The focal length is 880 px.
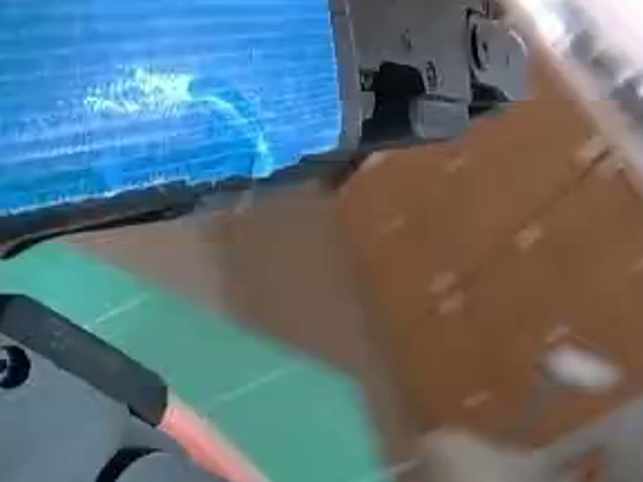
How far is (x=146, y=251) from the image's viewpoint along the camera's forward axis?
1.827m

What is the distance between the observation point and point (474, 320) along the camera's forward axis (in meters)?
2.098

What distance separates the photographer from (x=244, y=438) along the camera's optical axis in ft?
1.588

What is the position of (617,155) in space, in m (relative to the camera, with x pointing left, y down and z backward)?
(-0.678, -0.195, -2.007)

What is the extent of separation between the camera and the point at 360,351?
2173 mm

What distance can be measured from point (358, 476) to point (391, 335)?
68.30 inches

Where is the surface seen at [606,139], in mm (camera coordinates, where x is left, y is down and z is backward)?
(-664, -235, -2045)

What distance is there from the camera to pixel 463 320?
2.125m

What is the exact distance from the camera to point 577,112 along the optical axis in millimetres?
2140

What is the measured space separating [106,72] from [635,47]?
101.02 inches

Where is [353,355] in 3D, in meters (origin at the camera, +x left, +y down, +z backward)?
(-0.080, 0.283, -2.132)

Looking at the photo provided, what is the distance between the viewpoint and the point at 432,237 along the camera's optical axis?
2.302 m

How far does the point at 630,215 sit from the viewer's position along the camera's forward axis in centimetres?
192.8

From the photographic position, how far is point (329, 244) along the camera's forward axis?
2535 mm
